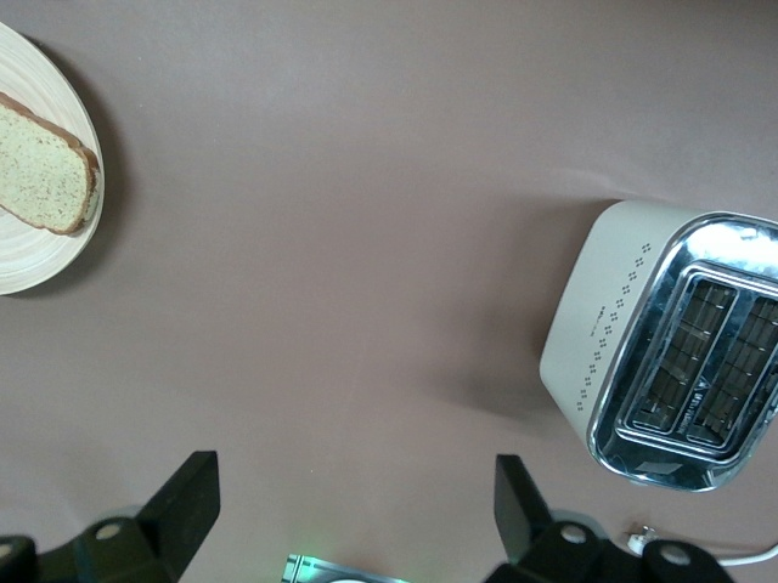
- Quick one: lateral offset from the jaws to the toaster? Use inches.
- right by 9.5 inches
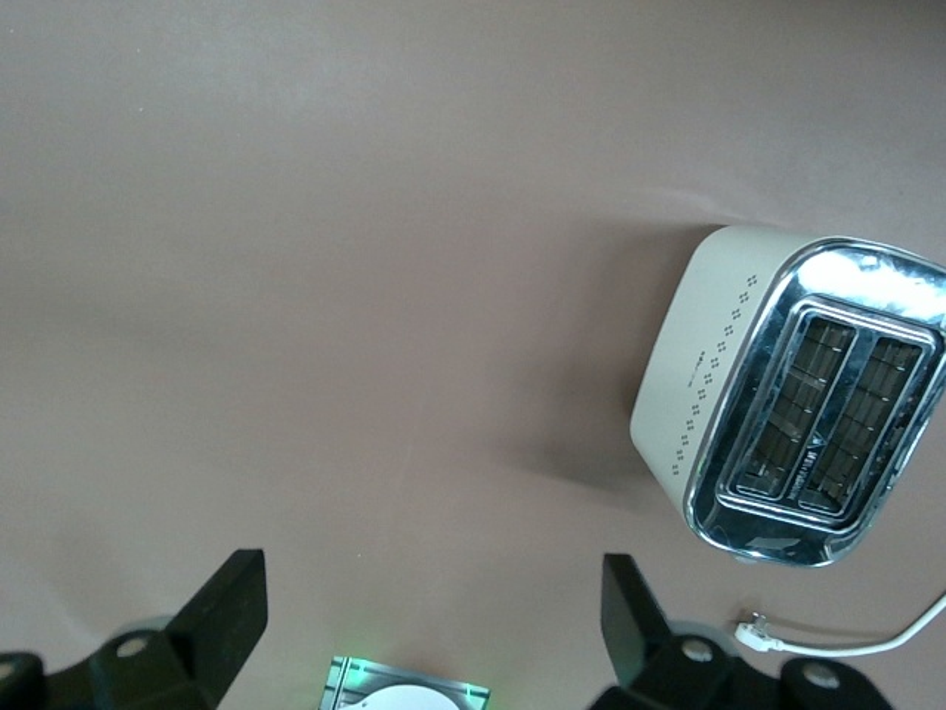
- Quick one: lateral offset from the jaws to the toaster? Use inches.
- right by 9.8 inches
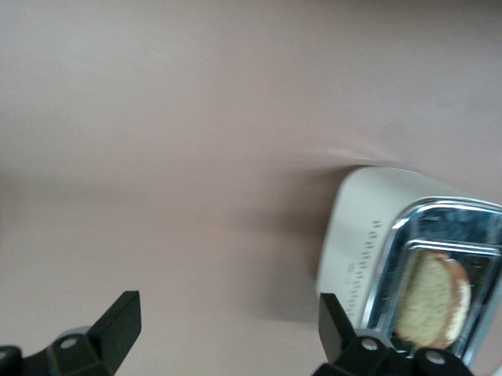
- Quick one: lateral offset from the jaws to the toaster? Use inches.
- right by 6.4 inches
